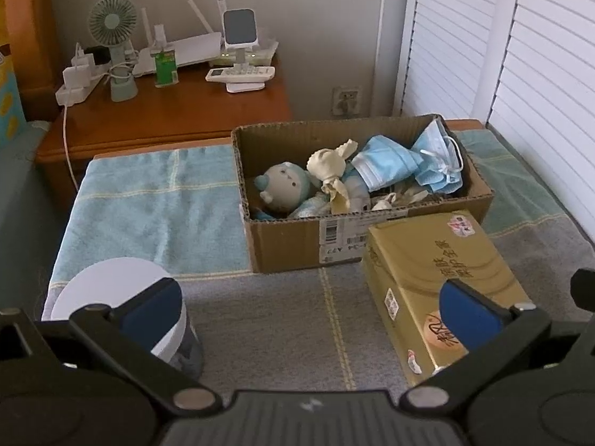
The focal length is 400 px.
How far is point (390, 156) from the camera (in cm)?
36.9
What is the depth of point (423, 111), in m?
0.918
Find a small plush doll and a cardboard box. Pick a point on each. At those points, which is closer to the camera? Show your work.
Small plush doll: pixel (284, 187), depth ≈ 35.8 cm
Cardboard box: pixel (408, 259), depth ≈ 28.1 cm
Depths: 28.1 < 35.8
Closer: cardboard box
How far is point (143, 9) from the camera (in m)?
0.830
